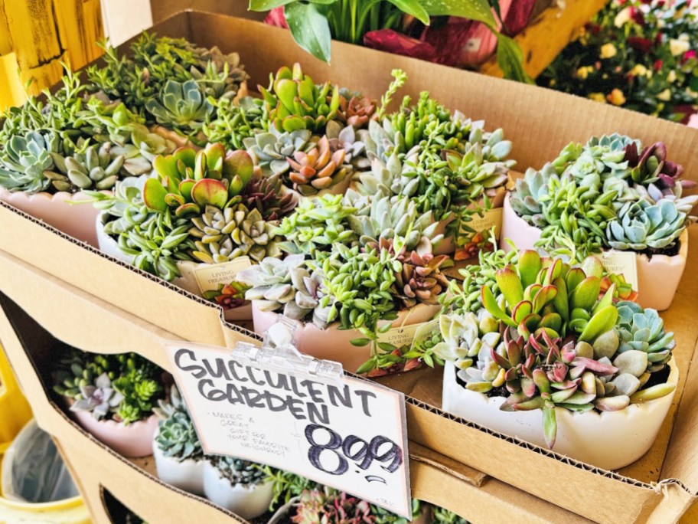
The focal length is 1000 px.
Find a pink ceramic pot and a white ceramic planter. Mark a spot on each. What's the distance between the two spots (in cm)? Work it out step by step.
Pink ceramic pot: pixel (648, 268), depth ≈ 77.8 cm
White ceramic planter: pixel (573, 429), depth ≈ 66.2 cm
Difference in the image plane ≈ 13.5 cm
Depth difference = 77.8 - 66.2 = 11.6 cm
Total distance = sqrt(difference in the image plane^2 + depth difference^2) = sqrt(13.5^2 + 11.6^2) = 17.8 cm
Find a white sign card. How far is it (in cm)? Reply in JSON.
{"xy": [298, 420], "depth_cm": 72.4}
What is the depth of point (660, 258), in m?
0.773
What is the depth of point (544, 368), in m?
0.656
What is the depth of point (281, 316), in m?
0.708
